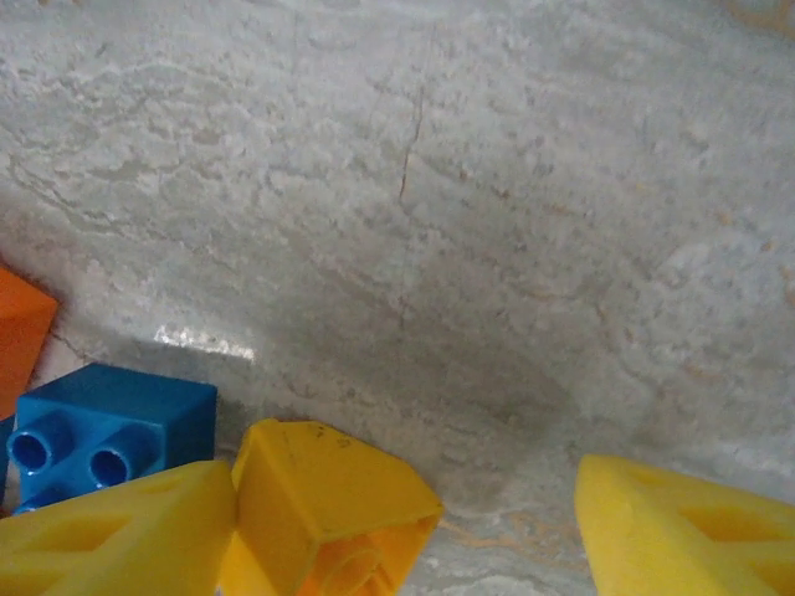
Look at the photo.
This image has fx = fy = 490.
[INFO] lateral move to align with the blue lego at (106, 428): left by 2.2 in
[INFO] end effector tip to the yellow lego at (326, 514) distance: 0.7 in
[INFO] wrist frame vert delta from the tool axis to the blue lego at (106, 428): up by 0.4 in
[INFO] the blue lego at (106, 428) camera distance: 3.6 in
